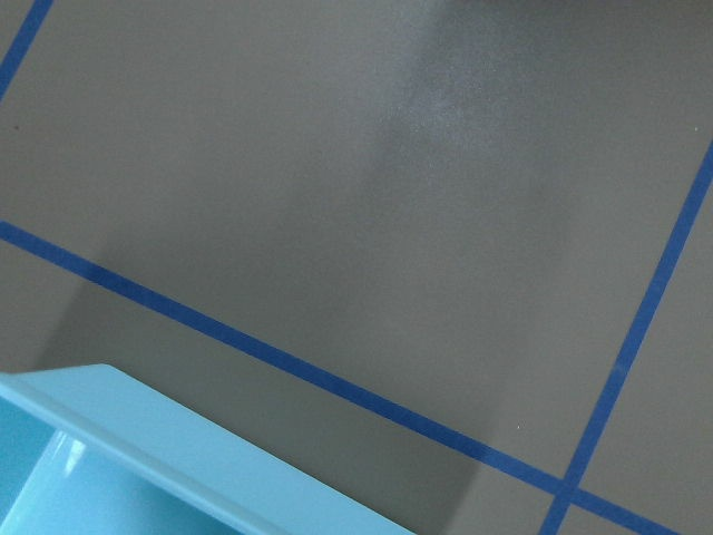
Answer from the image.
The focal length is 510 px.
Operator: how far away is the spot at pixel [550, 487] from the camera in this shot
(A) 297 millimetres
(B) 422 millimetres
Robot: A
Operator: Under 100 millimetres from the camera, the spot at pixel [480, 262]?
(A) No
(B) Yes
Robot: A
Operator: what depth is the spot at pixel [487, 367] at
(A) 298 millimetres
(B) 563 millimetres
Robot: A
Operator: How far does the spot at pixel [58, 338] sit from the spot at pixel [480, 262]?
(A) 246 millimetres
(B) 99 millimetres
(C) 156 millimetres
Robot: A
Operator: Camera distance of the spot at pixel [329, 76]?
(A) 542 millimetres
(B) 301 millimetres
Robot: B
Operator: Find the depth of the spot at pixel [58, 338].
(A) 63 millimetres
(B) 136 millimetres
(C) 293 millimetres
Robot: C
Operator: Depth to the spot at pixel [355, 478], please.
(A) 139 millimetres
(B) 294 millimetres
Robot: B
Operator: I want to know how far the spot at pixel [164, 290] is from the camera.
(A) 178 millimetres
(B) 295 millimetres
Robot: B
